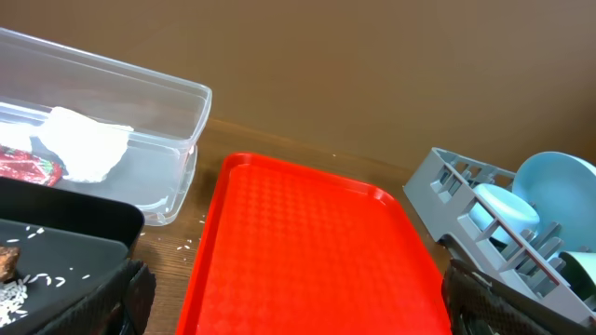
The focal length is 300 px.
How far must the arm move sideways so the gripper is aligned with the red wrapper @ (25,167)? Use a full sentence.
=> To be in line with the red wrapper @ (25,167), the fingertips should slide 27.4 centimeters to the left.
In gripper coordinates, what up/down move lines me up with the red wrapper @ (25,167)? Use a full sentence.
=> For the arm to point straight at the red wrapper @ (25,167), its up/down shift in the tool frame is 5.9 centimeters down.
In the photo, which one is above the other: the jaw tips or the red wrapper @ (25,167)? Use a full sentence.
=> In the photo, the red wrapper @ (25,167) is above the jaw tips.
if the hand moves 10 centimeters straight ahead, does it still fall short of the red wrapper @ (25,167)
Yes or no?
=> Yes
